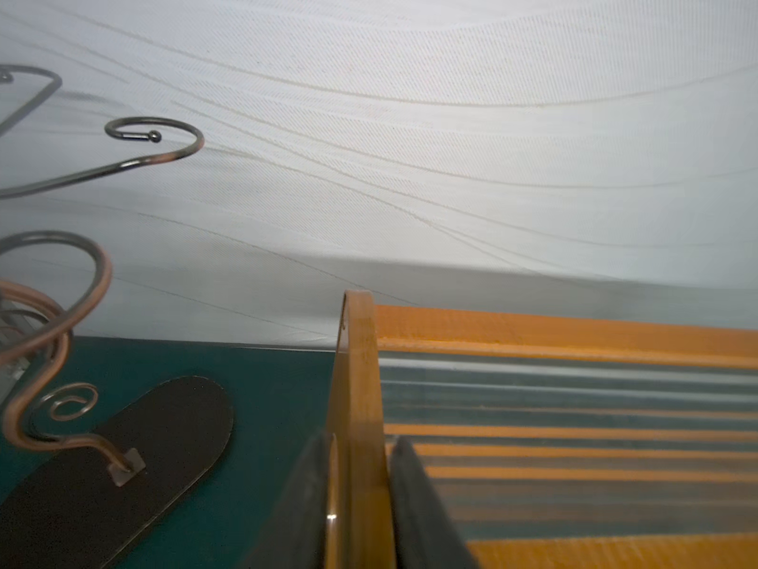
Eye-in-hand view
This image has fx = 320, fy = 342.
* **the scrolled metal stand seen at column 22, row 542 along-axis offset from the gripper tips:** 9 centimetres
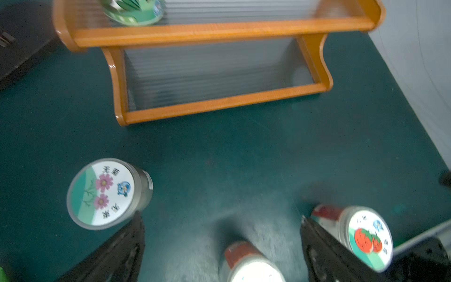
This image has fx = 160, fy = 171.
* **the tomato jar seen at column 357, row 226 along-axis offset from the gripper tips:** 10 centimetres
